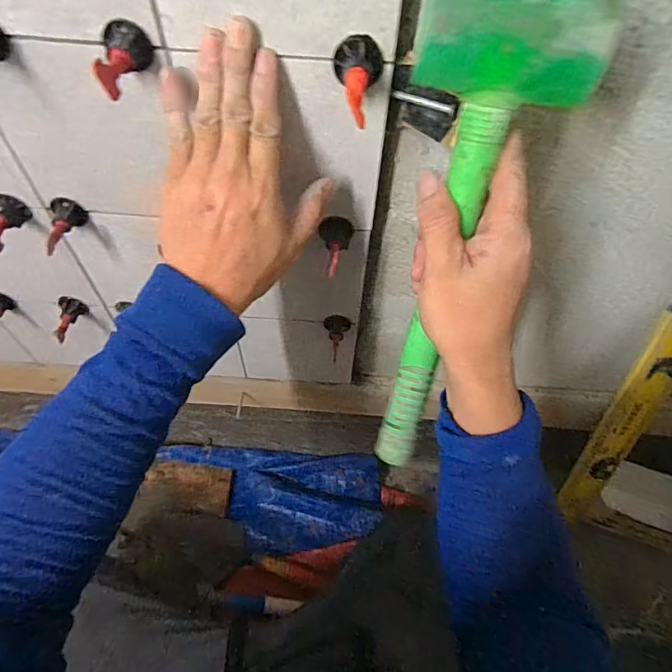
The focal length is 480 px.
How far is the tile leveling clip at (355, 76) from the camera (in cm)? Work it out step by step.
Edge pixels: (334, 53), (365, 127)
Real size ≈ 5.0 cm
Size in the image = √((365 - 334)² + (127 - 53)²) = 80 px
Depth = focal length · real size / size in the image = 480 · 5.0 / 80 = 30.0 cm
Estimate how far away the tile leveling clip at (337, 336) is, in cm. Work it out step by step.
Edge pixels: (351, 321), (333, 360)
Real size ≈ 5.1 cm
Size in the image = √((351 - 333)² + (360 - 321)²) = 43 px
Depth = focal length · real size / size in the image = 480 · 5.1 / 43 = 56.9 cm
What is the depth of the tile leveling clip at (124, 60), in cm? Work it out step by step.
Edge pixels: (143, 29), (95, 78)
Real size ≈ 4.3 cm
Size in the image = √((143 - 95)² + (78 - 29)²) = 69 px
Depth = focal length · real size / size in the image = 480 · 4.3 / 69 = 29.9 cm
